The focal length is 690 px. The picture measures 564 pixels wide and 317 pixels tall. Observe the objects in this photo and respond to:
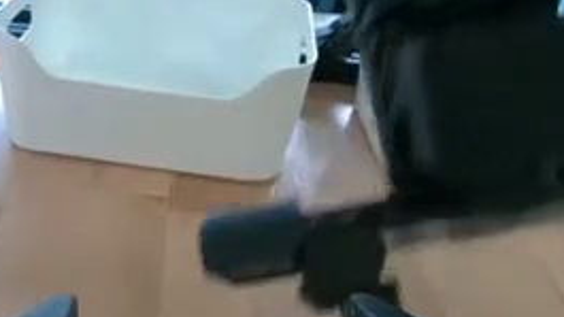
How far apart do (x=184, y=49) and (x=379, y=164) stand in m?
0.169

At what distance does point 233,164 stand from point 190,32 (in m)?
0.142

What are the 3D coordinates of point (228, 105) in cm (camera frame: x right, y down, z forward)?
(-3.2, -3.0, 40.2)

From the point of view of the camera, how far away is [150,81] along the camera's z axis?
1.745 ft

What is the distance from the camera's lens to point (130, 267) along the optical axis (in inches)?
13.67

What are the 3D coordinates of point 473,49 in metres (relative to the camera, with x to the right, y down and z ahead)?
(0.044, -0.025, 0.178)

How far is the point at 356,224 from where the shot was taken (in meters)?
0.217

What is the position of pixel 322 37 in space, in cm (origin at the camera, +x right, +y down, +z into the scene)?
(2.9, -9.8, 58.8)

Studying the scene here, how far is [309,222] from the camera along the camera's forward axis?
216mm

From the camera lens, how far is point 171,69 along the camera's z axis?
531 millimetres

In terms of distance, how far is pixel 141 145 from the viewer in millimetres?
418

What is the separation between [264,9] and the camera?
0.512m

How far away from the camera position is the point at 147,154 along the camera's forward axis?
1.385 ft

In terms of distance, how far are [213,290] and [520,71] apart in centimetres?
20.8

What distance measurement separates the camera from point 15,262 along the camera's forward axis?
0.332m
